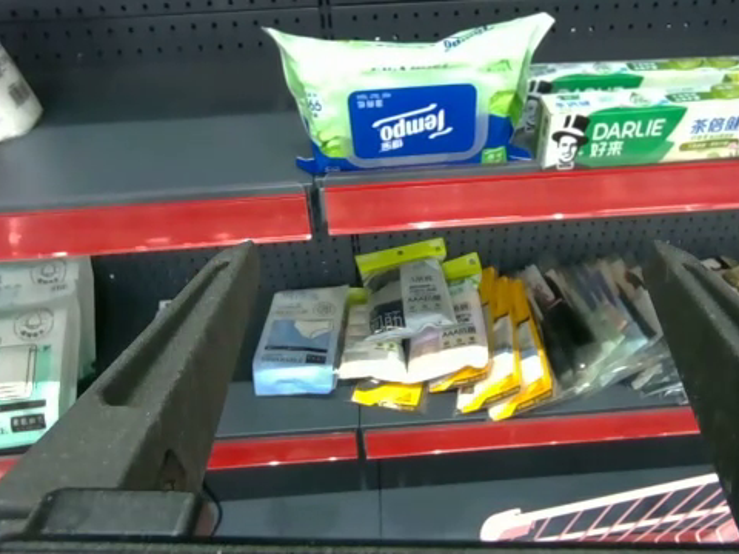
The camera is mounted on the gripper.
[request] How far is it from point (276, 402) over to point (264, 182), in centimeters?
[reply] 43.8 cm
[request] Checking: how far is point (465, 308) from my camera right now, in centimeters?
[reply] 78.0 cm
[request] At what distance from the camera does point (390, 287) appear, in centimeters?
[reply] 80.5 cm
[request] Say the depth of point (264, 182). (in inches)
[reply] 16.5 in
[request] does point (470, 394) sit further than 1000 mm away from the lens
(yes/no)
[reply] no
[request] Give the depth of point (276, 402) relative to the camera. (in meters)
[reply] 0.767 m
